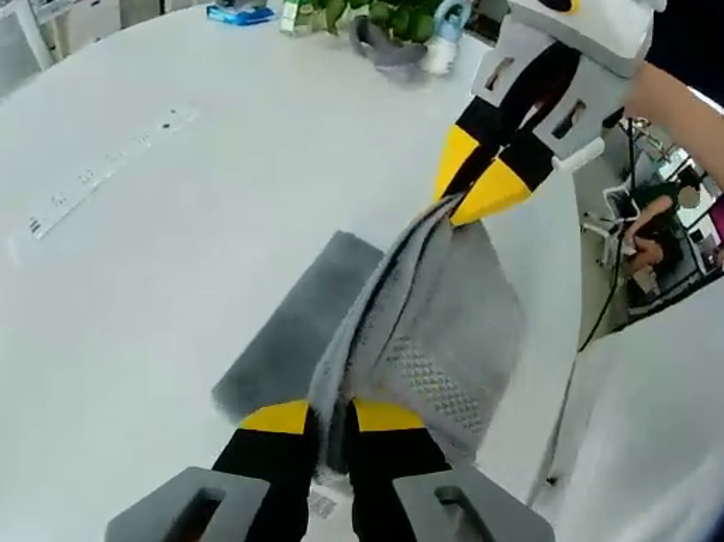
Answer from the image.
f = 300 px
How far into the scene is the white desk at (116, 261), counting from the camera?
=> around 190mm
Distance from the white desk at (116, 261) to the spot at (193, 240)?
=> around 76mm
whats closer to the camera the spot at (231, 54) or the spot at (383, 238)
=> the spot at (383, 238)
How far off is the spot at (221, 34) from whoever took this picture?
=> around 437mm
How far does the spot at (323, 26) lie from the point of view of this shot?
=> around 494mm
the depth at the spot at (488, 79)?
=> around 132mm
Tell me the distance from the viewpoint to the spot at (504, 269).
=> around 318mm
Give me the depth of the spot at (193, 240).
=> around 224mm
